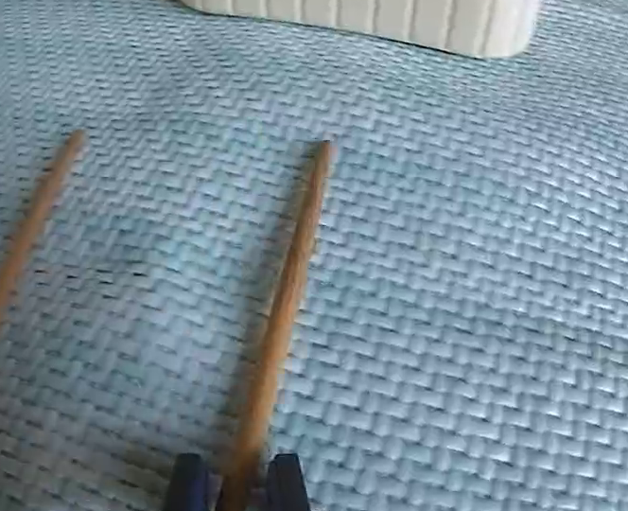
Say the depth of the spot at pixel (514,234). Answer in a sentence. The scene depth at the spot at pixel (514,234) is 170 mm.
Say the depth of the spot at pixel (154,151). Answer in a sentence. The scene depth at the spot at pixel (154,151) is 183 mm.
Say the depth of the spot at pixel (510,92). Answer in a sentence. The scene depth at the spot at pixel (510,92) is 213 mm.
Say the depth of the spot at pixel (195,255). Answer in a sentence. The scene depth at the spot at pixel (195,255) is 159 mm.
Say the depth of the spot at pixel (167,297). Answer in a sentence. The scene depth at the spot at pixel (167,297) is 150 mm.
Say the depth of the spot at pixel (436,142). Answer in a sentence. The scene depth at the spot at pixel (436,142) is 191 mm.
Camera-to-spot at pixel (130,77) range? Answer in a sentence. The spot at pixel (130,77) appears at a camera distance of 213 mm.
